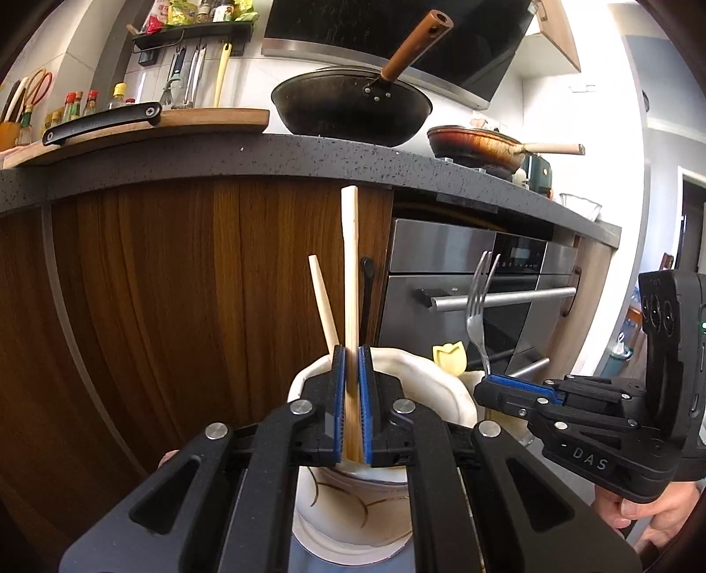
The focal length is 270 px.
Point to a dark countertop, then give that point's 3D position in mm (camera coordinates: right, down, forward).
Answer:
[308, 154], at (-42, -137, 250)

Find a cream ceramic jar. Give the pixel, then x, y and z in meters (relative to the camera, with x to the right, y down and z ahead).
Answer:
(423, 384), at (0.038, 0.050, 0.132)

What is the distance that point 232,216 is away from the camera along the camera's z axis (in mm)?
273

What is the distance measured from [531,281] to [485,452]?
0.57 meters

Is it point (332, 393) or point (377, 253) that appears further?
point (377, 253)

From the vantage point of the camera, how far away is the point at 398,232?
348 mm

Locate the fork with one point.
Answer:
(478, 309)

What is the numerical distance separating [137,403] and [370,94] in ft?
2.13

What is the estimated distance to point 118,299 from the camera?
0.818 ft

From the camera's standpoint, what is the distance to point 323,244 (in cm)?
32.1

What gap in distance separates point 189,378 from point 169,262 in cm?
17.0

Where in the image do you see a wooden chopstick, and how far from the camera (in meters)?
(351, 273), 0.128 meters

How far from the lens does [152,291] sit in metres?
0.27

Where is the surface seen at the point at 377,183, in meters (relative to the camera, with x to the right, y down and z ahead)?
(0.031, -0.120, 0.291)

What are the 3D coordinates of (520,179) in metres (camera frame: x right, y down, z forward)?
(0.684, -0.438, 0.866)

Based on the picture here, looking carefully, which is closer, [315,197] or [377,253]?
[315,197]

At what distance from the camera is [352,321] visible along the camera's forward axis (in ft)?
0.42

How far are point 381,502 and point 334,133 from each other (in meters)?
0.56

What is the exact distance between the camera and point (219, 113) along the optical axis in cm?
18.0

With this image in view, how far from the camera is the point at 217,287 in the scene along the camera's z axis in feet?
0.97

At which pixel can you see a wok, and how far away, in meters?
(353, 106), 0.412 meters

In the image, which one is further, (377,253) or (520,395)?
(377,253)
